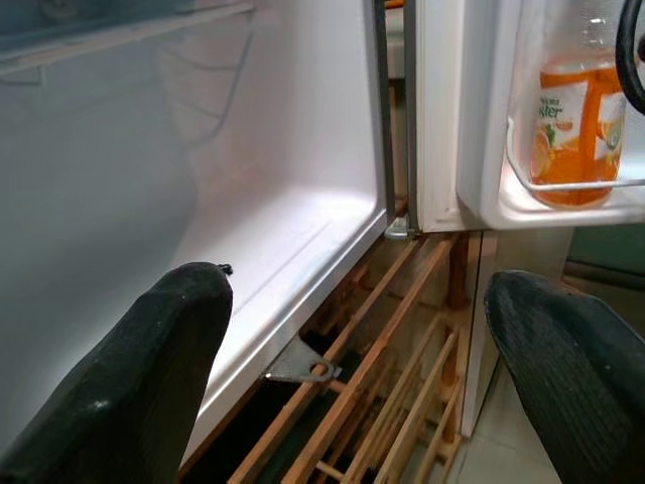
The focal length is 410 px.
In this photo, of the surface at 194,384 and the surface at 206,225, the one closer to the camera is the surface at 194,384.
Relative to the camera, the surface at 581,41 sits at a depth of 264 mm.
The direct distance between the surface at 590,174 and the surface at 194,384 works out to 303 mm.
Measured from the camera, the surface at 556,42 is 278 mm away.
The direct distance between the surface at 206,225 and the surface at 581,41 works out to 350 mm.
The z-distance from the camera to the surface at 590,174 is 284 mm.
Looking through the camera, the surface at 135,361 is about 60 mm away.
